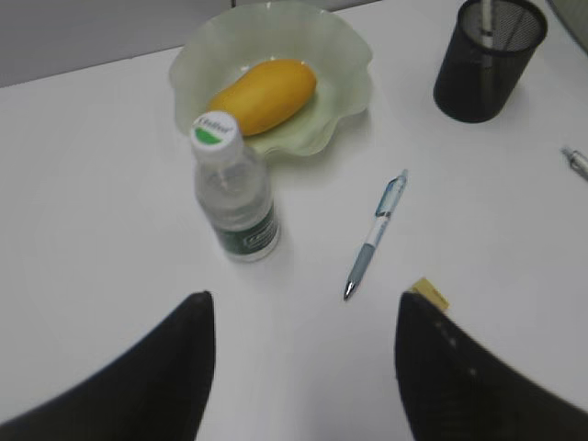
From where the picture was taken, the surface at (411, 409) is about 10.7 cm away.
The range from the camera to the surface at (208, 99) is 49.1 cm.
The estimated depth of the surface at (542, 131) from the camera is 47.8 cm.
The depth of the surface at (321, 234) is 43.6 cm.
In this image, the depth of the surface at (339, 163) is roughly 47.2 cm.
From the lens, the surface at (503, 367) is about 8.3 cm away.
